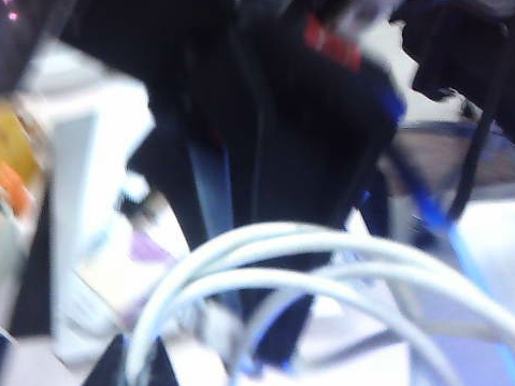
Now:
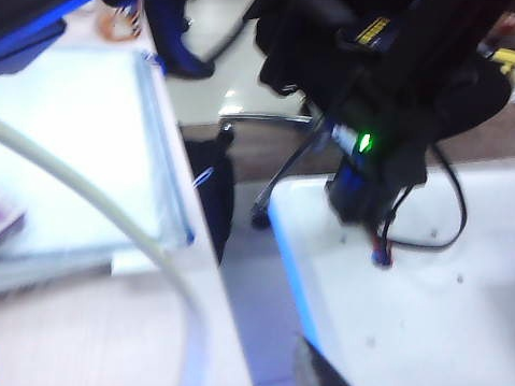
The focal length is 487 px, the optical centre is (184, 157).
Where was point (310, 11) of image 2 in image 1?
[471, 6]
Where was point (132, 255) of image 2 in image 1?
hidden
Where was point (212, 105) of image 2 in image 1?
hidden
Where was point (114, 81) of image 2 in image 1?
hidden
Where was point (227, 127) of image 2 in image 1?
hidden
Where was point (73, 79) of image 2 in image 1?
hidden
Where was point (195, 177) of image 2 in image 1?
hidden
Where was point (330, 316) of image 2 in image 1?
out of view
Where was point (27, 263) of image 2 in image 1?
hidden
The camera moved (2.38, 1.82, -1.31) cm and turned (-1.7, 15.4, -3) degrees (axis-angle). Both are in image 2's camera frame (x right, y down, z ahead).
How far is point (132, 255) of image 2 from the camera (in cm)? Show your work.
In image 1: hidden, so can't triangulate
Estimated depth ≈ 41.0 cm
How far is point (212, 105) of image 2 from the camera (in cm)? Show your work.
In image 1: hidden, so can't triangulate
Estimated depth ≈ 178.3 cm
